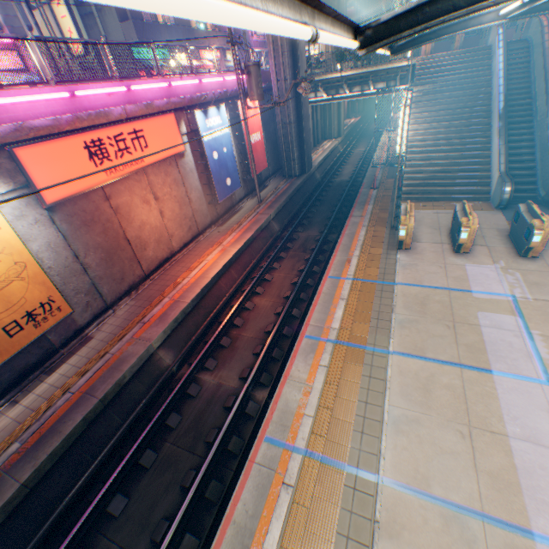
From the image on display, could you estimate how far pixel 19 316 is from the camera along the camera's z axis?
23.8 ft

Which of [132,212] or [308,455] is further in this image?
[132,212]

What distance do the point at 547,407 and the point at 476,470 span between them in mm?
2227

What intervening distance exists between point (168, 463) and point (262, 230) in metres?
11.4

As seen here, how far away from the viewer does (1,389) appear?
25.0 feet

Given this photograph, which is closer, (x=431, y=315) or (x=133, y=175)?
(x=431, y=315)

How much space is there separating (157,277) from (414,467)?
1097 centimetres

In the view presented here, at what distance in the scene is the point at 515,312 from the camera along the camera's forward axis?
7.69 meters

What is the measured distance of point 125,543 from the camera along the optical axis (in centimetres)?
578

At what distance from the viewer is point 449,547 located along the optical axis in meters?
4.21

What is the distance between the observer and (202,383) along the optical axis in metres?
8.72

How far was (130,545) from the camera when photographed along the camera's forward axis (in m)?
5.74

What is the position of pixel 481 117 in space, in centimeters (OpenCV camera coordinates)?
(1130, -854, 1497)

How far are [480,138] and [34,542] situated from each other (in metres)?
22.4

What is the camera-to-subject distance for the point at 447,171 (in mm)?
14609

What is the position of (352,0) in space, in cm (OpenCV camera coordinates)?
(1406, -4964, 4972)

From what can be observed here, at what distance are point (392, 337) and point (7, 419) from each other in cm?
1053

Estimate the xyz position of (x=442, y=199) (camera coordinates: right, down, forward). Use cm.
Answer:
(866, -388, 1417)

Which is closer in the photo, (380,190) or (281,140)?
(380,190)

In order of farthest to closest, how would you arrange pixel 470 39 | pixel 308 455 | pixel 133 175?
pixel 470 39, pixel 133 175, pixel 308 455

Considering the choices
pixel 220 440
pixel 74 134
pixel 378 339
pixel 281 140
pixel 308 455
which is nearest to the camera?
pixel 308 455

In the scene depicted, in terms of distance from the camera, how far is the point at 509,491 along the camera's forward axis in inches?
182

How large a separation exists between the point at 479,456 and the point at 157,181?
1330 cm
